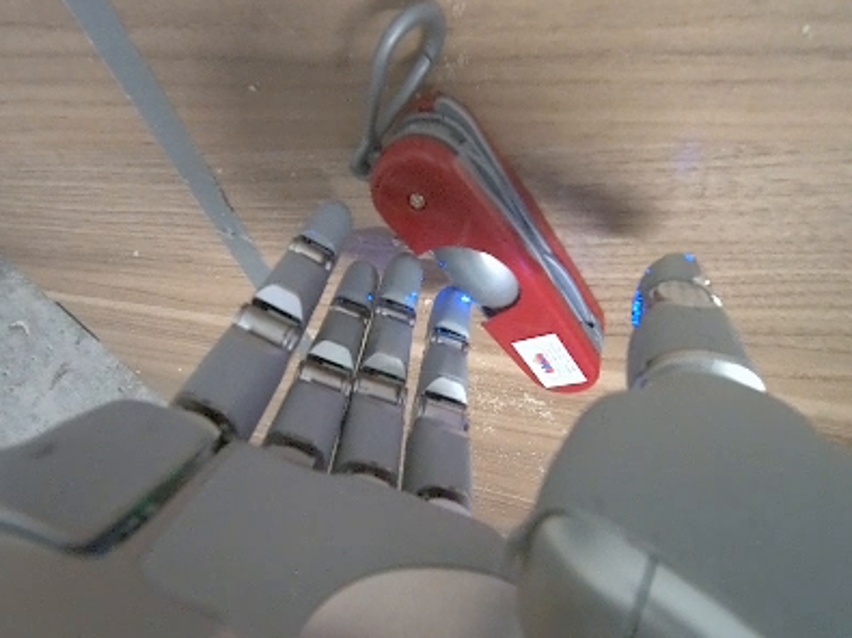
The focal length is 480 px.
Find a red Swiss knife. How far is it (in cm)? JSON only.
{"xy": [454, 203], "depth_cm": 13.6}
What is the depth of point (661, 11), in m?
0.109
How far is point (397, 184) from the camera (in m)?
0.136
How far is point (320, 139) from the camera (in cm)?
16.7
